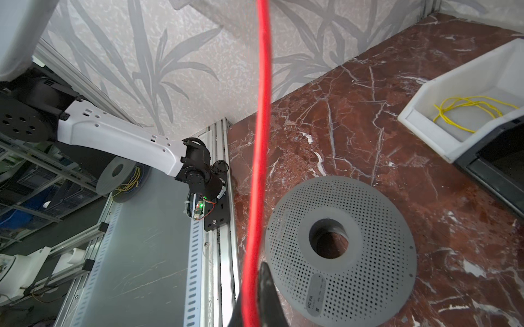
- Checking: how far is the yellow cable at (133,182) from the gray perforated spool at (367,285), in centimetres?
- Around 78.0 centimeters, point to point.
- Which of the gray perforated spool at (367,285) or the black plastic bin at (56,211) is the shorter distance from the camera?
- That would be the gray perforated spool.
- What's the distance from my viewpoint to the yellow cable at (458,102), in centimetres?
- Depth: 34.9 centimeters.
